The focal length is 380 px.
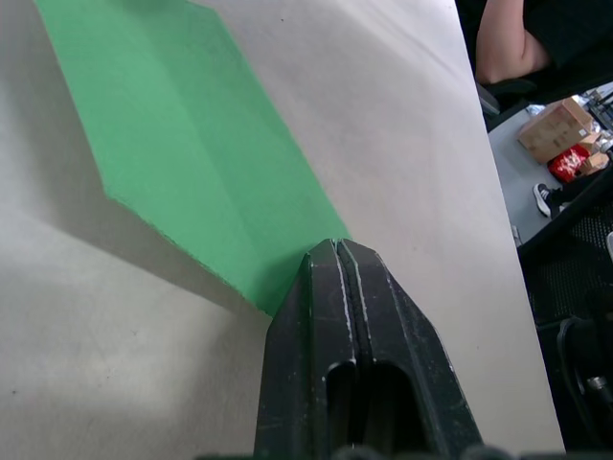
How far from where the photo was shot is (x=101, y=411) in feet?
0.22

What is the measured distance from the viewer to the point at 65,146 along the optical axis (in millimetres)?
84

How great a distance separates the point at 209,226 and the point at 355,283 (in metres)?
0.04

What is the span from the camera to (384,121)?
17.0 centimetres

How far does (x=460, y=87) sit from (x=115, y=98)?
22.4 centimetres

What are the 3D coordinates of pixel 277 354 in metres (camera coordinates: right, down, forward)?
(-0.005, 0.020, 0.061)

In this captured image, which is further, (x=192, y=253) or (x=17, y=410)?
(x=192, y=253)

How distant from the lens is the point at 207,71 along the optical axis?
0.390 ft

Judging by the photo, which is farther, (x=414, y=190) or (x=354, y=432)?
(x=414, y=190)

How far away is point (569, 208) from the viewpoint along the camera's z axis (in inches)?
17.76

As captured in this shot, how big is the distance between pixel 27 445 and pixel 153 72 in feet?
0.30

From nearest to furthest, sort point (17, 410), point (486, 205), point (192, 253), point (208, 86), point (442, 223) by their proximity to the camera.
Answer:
point (17, 410) → point (192, 253) → point (208, 86) → point (442, 223) → point (486, 205)

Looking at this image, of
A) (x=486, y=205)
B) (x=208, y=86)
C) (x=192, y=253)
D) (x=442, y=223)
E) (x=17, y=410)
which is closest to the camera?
(x=17, y=410)

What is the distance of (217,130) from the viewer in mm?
108

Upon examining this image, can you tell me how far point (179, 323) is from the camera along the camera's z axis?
79 millimetres

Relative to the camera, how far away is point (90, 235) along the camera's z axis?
0.08 meters

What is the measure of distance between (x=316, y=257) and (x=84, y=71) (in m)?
0.07

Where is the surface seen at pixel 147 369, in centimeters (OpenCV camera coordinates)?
(-3.1, 2.8, 7.3)

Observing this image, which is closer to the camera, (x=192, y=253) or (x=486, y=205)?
(x=192, y=253)

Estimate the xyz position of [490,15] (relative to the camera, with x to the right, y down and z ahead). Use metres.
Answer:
(0.366, -0.424, 0.742)

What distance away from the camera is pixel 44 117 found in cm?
8.5

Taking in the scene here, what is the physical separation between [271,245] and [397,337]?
0.146ft

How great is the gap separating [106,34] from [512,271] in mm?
172
